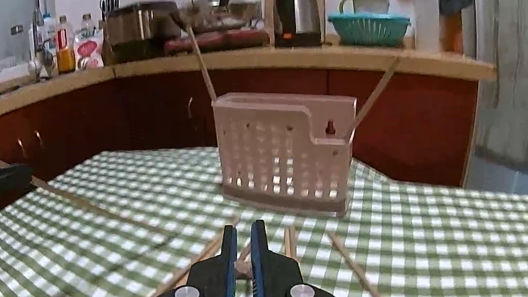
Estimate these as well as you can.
Depth-wise, the kettle or the pale pink perforated utensil basket: which comes first?

the pale pink perforated utensil basket

Edge to edge, how wide is the pale pink perforated utensil basket?

178 mm

